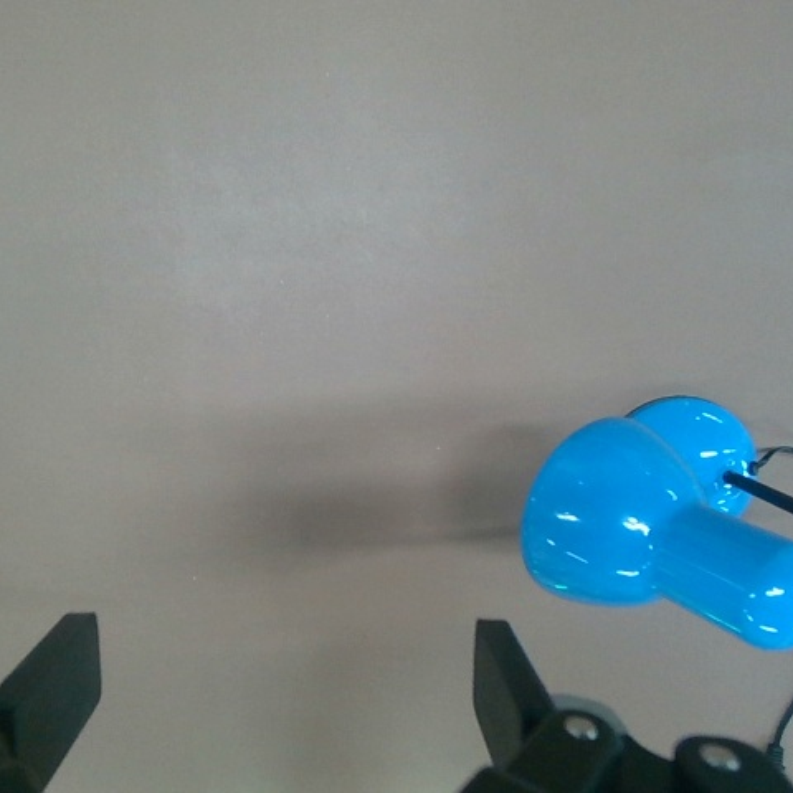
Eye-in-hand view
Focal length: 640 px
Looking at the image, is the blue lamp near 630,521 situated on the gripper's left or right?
right
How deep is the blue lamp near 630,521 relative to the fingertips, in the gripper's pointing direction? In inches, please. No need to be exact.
7
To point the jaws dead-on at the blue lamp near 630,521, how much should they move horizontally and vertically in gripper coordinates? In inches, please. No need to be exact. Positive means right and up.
7, -1
